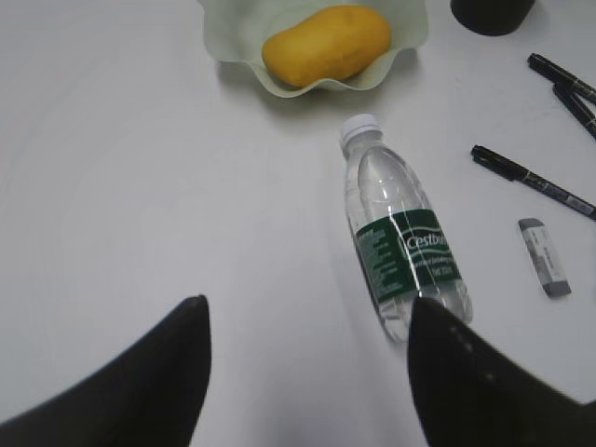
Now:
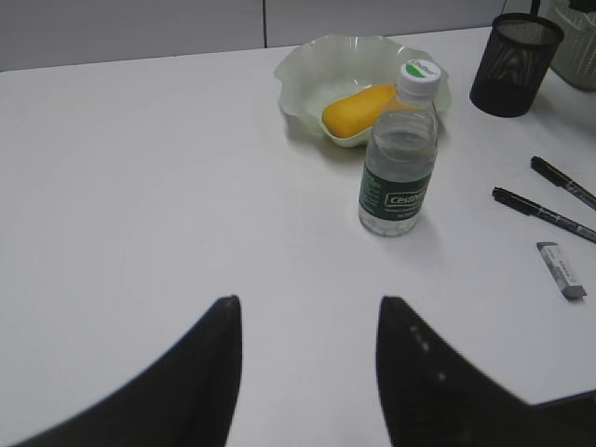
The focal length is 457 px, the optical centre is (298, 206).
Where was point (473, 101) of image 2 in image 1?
[454, 13]
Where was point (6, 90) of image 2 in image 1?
out of view
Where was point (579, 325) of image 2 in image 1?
[560, 327]
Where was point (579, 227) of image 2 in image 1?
[570, 197]
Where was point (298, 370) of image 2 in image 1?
[243, 416]
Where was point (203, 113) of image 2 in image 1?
[105, 45]
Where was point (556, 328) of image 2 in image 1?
[534, 333]
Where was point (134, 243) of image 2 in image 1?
[29, 256]
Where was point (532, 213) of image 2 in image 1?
[516, 179]
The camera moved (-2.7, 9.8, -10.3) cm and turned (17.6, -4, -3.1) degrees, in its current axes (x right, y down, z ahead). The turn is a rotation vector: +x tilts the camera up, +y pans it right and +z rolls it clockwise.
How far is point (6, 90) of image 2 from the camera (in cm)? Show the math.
Match in image 1: out of view, so can't triangulate
Depth ~ 61.0 cm
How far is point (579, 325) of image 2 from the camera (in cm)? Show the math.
Match in image 1: (560, 327)
Lens distortion: small
Without the rotation = (560, 327) rotated by (-17.6, 4, 3.1) degrees = (638, 527)
Shift in y = 527 - 325 = 202 px
Pixels from centre = 527 - 206 = 321 px
Depth = (focal length * move down - pixels from centre * move ahead) / shift = (457 * 9.8 - 321 * (-10.3)) / 202 = (4478.6 - (-3306.3)) / 202 = 7784.9 / 202 = 38.5 cm
